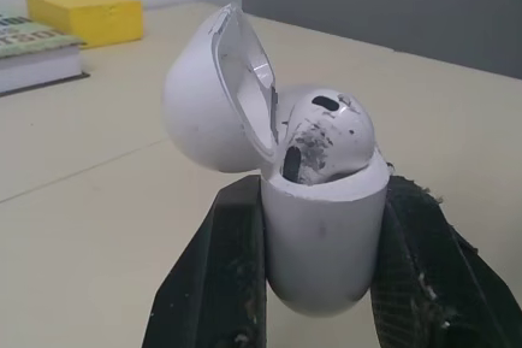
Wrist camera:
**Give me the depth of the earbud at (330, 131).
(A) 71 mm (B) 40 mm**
A

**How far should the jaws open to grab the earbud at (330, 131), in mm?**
14 mm

